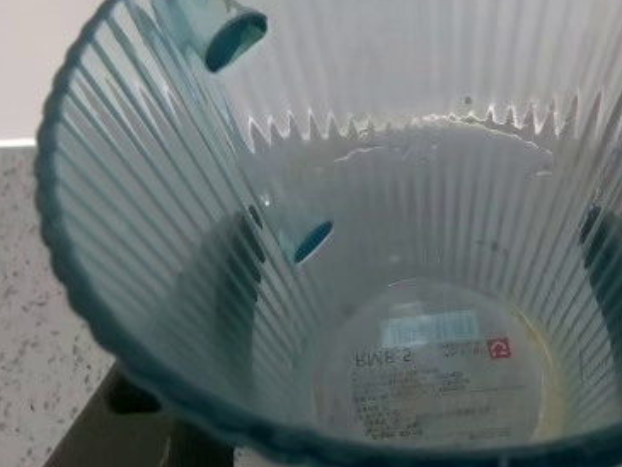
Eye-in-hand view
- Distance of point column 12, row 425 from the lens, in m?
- 0.22 meters.
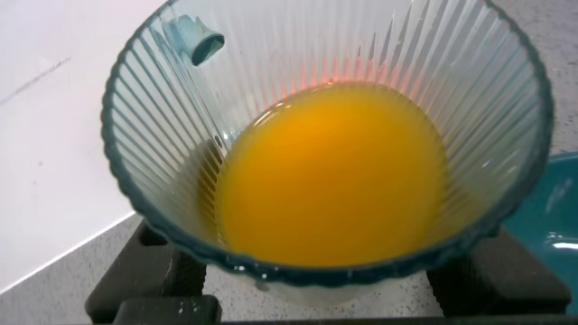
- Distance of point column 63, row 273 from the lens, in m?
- 0.46 meters.
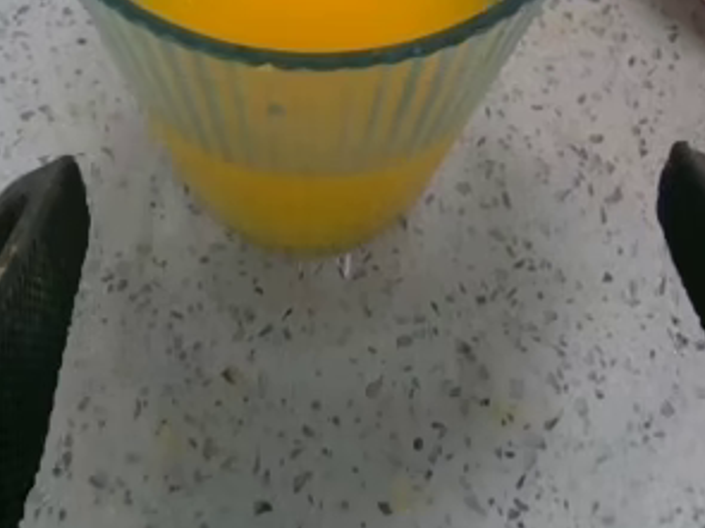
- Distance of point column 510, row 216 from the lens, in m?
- 0.20 meters.
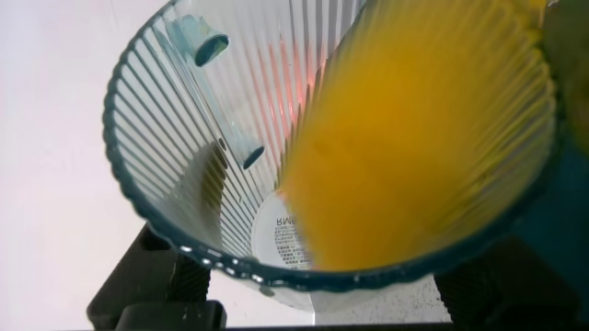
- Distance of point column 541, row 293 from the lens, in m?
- 0.06 meters.
